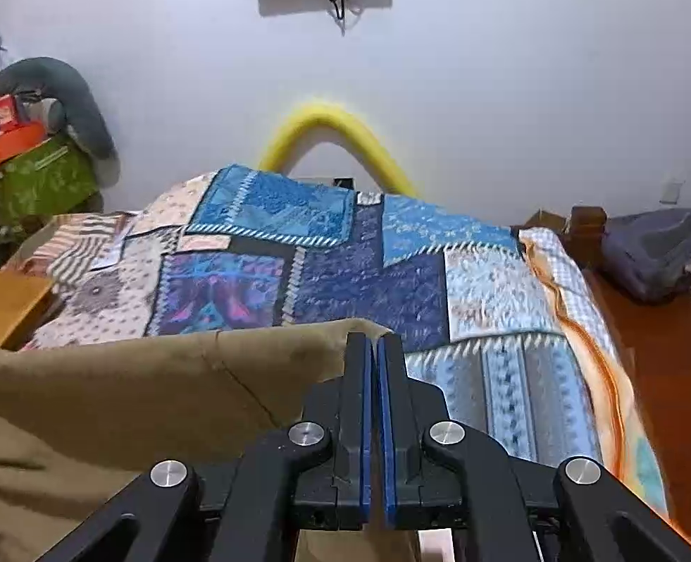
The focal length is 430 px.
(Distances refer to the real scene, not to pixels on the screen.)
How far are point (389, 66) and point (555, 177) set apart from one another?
668 mm

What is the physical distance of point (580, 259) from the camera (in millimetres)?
756

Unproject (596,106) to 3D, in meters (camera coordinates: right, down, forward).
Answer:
(0.809, -0.548, 1.153)

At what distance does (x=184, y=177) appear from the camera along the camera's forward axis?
1.541 m

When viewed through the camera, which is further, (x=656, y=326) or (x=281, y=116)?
(x=281, y=116)

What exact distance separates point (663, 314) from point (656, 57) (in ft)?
2.762

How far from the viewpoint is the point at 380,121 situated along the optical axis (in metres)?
1.316

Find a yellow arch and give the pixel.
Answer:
[325,114]

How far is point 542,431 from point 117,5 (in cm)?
169.4

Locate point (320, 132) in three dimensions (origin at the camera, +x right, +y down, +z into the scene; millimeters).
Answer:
(-82, -476, 1344)

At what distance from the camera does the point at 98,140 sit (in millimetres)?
1413

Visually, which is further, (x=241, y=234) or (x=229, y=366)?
(x=241, y=234)

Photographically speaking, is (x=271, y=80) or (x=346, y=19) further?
(x=271, y=80)

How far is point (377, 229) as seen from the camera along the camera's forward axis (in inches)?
24.53

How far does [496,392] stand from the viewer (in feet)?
1.206

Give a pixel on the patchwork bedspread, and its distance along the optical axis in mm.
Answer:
(310, 268), 596 mm

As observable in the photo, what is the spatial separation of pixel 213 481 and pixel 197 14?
58.75 inches

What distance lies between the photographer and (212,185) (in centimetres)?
71.2

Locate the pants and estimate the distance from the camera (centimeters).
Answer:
(133, 395), 17.7 centimeters

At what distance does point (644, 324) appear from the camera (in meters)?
1.110
